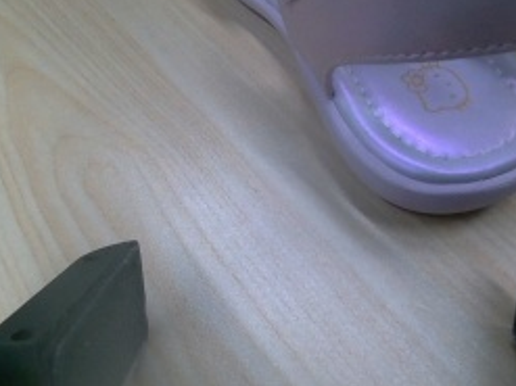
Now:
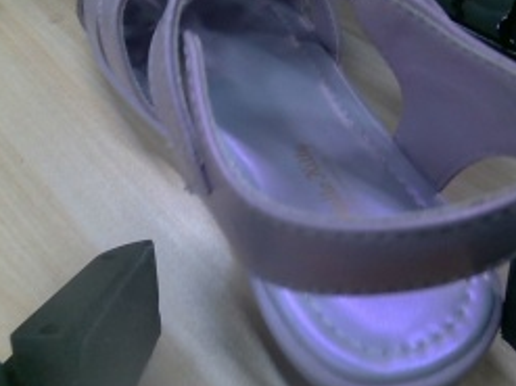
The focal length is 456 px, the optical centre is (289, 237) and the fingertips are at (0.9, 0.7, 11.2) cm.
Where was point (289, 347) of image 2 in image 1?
[359, 157]
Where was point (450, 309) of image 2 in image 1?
[508, 124]
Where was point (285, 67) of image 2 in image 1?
out of view
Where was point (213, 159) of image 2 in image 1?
out of view
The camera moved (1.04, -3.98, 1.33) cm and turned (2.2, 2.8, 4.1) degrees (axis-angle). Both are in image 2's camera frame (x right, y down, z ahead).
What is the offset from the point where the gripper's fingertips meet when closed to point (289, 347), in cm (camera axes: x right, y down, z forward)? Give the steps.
Same point in image 1: (359, 157)
Lens distortion: small
With the camera's turn undone = (359, 157) rotated by (-2.2, -2.8, -4.1) degrees = (331, 171)
Disparity in y = 171 − 347 = -176 px
Pixels from centre = 171 − 237 = -66 px
Depth = (focal length × move down − pixels from centre × move ahead) / disparity = (456 × (-3.98) − (-66) × 1.33) / (-176) = (-1814.88 − (-87.78)) / (-176) = -1727.1 / (-176) = 9.8 cm
Right of the camera = (x − centre x) × depth / focal length = (289 − 289) × 9.8 / 456 = 0.0 cm
Down from the camera = (y − centre y) × depth / focal length = (347 − 237) × 9.8 / 456 = 2.4 cm
Offset = (right, down, depth) − fingertips = (0.0, 2.4, 9.8) − (0.9, 0.7, 11.2) = (-0.9, 1.7, -1.4) cm
Is that point where the fingertips would close? maybe
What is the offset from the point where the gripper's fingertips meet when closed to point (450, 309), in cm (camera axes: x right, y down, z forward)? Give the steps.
Same point in image 1: (508, 124)
Lens distortion: small
With the camera's turn undone = (508, 124) rotated by (-2.2, -2.8, -4.1) degrees = (472, 131)
Disparity in y = 131 − 309 = -178 px
Pixels from centre = 131 − 237 = -106 px
Depth = (focal length × move down − pixels from centre × move ahead) / disparity = (456 × (-3.98) − (-106) × 1.33) / (-178) = (-1814.88 − (-140.98)) / (-178) = -1673.9 / (-178) = 9.4 cm
Right of the camera = (x − centre x) × depth / focal length = (450 − 289) × 9.4 / 456 = 3.3 cm
Down from the camera = (y − centre y) × depth / focal length = (309 − 237) × 9.4 / 456 = 1.5 cm
Offset = (right, down, depth) − fingertips = (3.3, 1.5, 9.4) − (0.9, 0.7, 11.2) = (2.4, 0.8, -1.8) cm
Is that point where the fingertips would close? maybe
